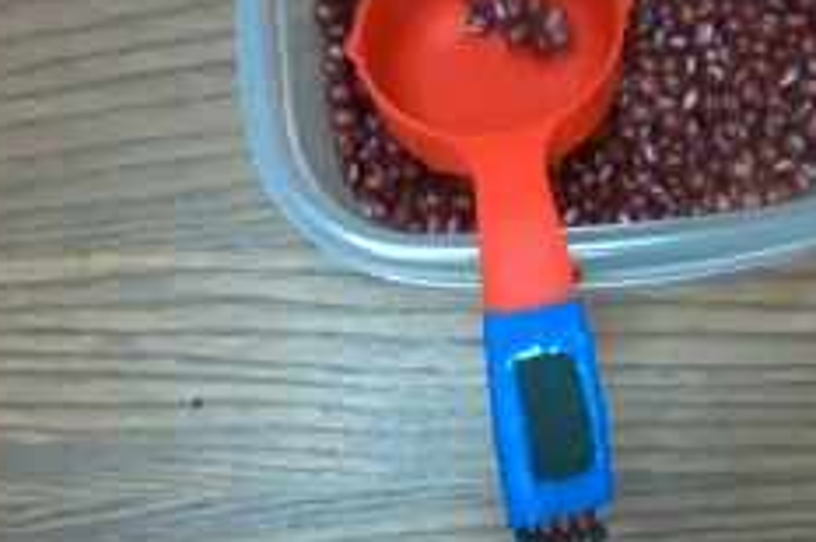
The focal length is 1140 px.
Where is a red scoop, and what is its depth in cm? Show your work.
Location: (429, 64)
Edge pixels: (365, 84), (591, 130)
Apparent size = √((591 - 365)² + (130 - 84)²) = 231 px
Physical size ≈ 5.7 cm
Depth = focal length · physical size / apparent size = 1140 · 5.7 / 231 = 28.1 cm
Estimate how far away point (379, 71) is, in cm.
27.9
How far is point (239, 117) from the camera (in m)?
0.33
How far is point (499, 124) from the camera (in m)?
0.29
